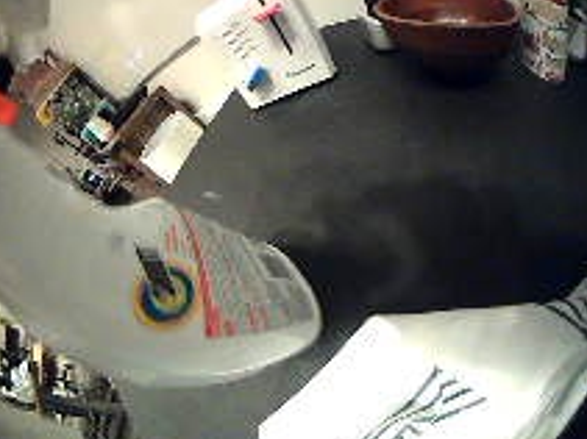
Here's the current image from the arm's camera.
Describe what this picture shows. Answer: A blurry view of a dark surface with a reddish-brown bowl, a white item with dark line markings, and a large pale object with red print and a colourful ring on it, with assorted clutter off to the side.
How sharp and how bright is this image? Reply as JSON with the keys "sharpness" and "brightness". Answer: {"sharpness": "blurry", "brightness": "unevenly lit, with dark and bright areas"}
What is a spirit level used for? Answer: It is used to check whether a surface is perfectly horizontal or vertical.
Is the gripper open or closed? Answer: Can't tell from this view
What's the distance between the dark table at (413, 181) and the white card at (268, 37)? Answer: 259 millimeters
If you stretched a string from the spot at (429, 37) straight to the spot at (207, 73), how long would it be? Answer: 915 millimeters
